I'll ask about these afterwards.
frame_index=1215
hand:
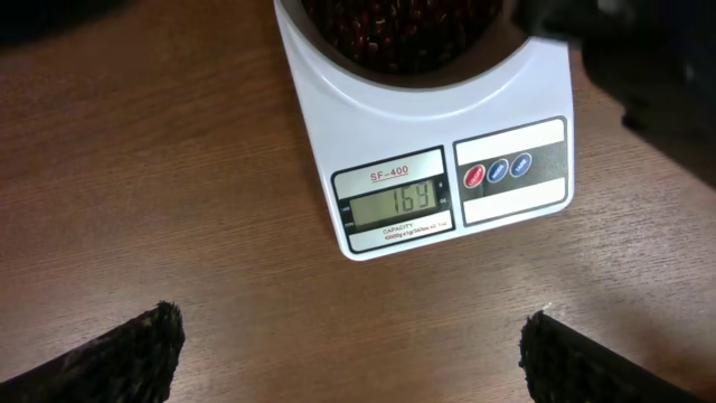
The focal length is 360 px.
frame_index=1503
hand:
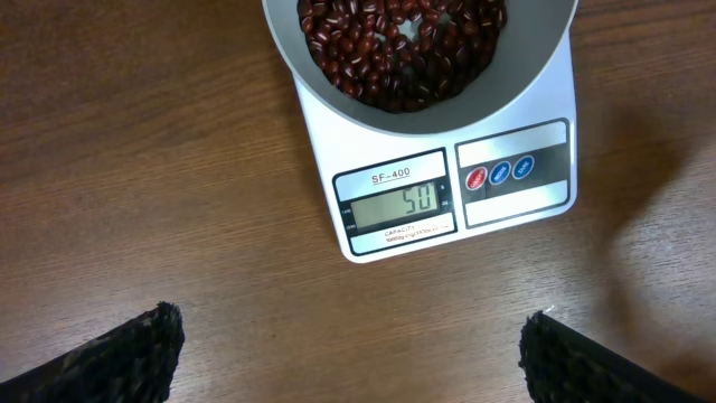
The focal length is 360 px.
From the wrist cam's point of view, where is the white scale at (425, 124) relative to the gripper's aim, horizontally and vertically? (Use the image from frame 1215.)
3.8 cm to the right, then 2.1 cm up
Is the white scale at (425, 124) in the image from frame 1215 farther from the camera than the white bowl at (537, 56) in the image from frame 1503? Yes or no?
yes
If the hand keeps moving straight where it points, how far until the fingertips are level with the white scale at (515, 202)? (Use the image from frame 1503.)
13.2 cm
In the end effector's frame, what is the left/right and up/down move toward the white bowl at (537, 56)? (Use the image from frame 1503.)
7.5 cm to the right, then 6.0 cm up
